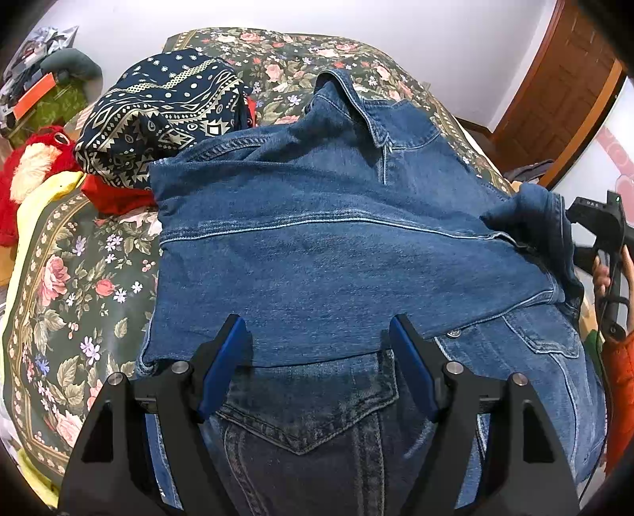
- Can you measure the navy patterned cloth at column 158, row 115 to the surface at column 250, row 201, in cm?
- approximately 12.9 centimeters
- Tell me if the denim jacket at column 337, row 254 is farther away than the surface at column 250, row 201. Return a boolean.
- false
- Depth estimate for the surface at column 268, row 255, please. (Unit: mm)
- approximately 174 millimeters
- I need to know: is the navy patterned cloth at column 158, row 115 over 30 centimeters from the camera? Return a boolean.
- false
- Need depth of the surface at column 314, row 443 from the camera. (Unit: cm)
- approximately 9.1 centimeters
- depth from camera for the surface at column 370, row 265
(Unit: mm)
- approximately 167 millimeters
